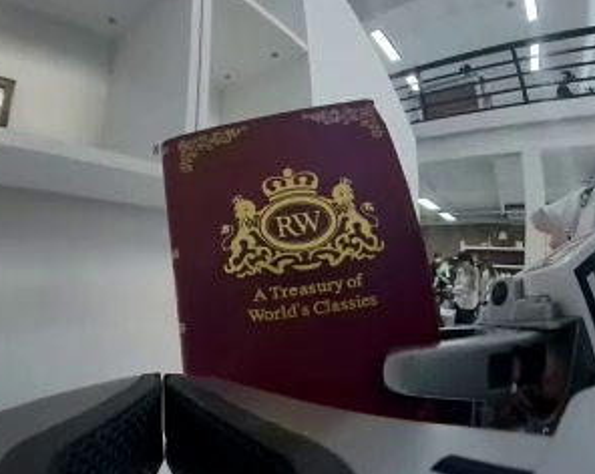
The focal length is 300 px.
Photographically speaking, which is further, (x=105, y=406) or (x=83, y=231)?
(x=83, y=231)

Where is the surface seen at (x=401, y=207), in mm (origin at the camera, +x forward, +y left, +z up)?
(203, -65, 18)

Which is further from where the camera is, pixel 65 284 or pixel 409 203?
pixel 65 284

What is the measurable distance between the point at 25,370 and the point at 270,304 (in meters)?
0.50

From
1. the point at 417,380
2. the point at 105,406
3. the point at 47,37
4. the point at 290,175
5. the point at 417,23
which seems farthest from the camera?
the point at 417,23

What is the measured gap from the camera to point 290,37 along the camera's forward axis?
0.52 metres

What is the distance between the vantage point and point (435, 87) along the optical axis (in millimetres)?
4116

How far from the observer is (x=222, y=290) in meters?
0.17

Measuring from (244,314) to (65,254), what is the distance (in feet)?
1.40

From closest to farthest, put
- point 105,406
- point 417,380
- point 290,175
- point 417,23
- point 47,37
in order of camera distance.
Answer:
point 105,406
point 417,380
point 290,175
point 47,37
point 417,23

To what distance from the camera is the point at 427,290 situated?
0.634 feet

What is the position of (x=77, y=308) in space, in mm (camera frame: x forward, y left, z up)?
(433, 376, -137)

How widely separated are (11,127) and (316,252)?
477 mm

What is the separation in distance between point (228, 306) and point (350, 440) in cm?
12.0

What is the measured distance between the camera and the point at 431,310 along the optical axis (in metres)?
0.19

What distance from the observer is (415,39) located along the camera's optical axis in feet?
13.64

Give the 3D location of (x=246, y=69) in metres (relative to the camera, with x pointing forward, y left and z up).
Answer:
(0.615, 0.089, 0.366)

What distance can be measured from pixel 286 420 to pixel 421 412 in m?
0.13

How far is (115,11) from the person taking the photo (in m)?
0.37

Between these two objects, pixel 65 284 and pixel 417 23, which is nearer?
pixel 65 284

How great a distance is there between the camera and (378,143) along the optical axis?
211mm

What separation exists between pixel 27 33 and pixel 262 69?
1.562 ft

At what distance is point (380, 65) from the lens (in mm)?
1956
